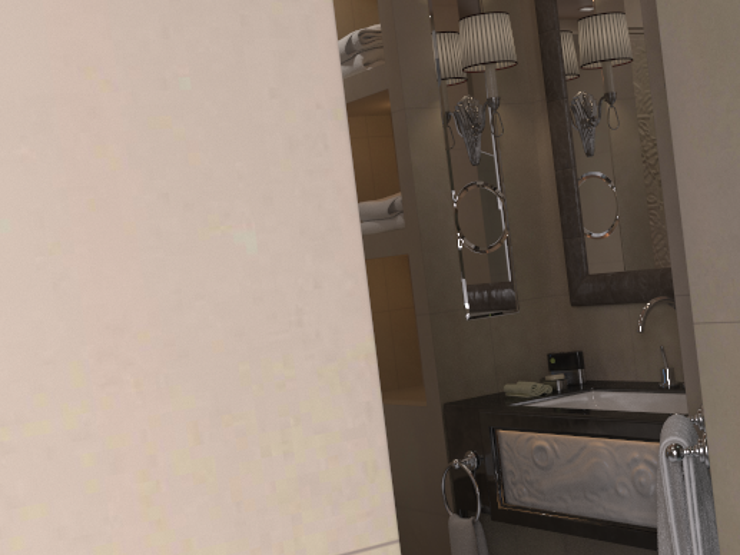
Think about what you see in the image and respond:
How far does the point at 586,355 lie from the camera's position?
4.08m

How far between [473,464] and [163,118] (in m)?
3.30

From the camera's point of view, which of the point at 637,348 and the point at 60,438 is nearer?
the point at 60,438

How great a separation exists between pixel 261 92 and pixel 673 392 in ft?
10.2

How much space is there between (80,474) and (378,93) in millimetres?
3601

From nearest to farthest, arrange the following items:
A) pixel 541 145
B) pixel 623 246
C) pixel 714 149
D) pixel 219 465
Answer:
pixel 219 465 → pixel 714 149 → pixel 623 246 → pixel 541 145

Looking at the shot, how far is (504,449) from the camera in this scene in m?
3.64

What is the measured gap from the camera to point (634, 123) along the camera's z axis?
3747 mm

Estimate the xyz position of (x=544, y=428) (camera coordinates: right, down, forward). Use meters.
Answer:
(0.47, 0.41, 3.42)

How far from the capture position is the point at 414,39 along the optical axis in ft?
13.0

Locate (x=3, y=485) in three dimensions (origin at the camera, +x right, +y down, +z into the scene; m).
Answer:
(-0.15, 0.09, 0.54)

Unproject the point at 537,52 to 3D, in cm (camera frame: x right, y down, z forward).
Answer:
(55, -73, 413)

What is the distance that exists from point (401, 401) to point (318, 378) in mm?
3662

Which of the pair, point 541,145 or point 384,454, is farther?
point 541,145

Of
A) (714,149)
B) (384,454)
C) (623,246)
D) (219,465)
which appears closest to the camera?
(219,465)

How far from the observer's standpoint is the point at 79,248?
1.85 feet

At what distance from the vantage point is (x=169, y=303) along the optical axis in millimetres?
582

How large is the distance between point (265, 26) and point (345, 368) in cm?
17

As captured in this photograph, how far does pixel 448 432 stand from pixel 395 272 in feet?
3.04

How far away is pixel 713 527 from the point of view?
7.52 feet

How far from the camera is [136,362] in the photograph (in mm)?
572

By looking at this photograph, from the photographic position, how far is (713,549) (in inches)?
89.3

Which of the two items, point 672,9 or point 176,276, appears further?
point 672,9
